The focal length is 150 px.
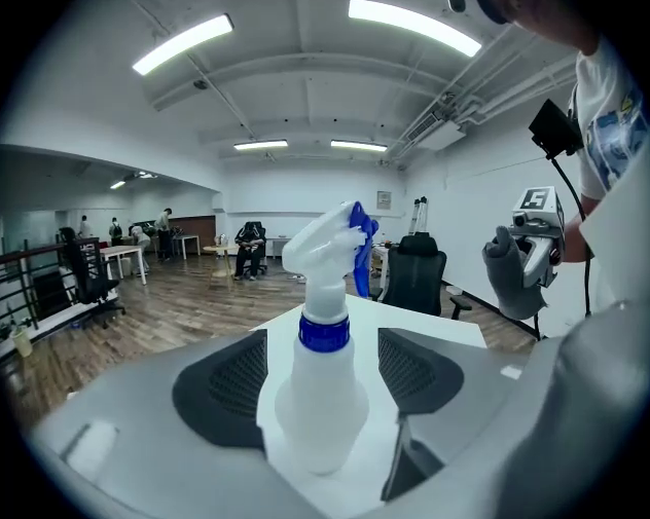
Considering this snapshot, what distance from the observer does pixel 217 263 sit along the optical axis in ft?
12.148

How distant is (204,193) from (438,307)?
238.90 inches

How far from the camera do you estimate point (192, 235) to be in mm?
4187

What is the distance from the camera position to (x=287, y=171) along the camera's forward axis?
3967mm

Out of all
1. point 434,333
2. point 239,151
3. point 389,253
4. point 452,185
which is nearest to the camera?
point 434,333

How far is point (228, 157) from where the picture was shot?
11.573ft

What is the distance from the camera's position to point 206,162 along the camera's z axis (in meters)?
3.103

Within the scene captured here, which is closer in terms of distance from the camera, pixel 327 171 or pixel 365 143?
pixel 365 143

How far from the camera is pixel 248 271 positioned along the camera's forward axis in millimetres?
3138

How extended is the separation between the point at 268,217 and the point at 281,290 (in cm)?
266.5

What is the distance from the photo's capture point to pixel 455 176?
2.239 metres

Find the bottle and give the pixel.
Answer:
(320, 396)

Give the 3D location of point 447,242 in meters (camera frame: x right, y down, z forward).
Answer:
(2.435, -0.339, 2.599)

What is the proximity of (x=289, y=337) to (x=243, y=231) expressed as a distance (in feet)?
9.942

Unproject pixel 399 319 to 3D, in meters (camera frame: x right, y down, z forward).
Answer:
(0.251, 0.203, 0.478)

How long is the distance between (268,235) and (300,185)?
1721 millimetres

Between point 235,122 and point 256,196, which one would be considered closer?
point 235,122

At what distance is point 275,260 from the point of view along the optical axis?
4.412m
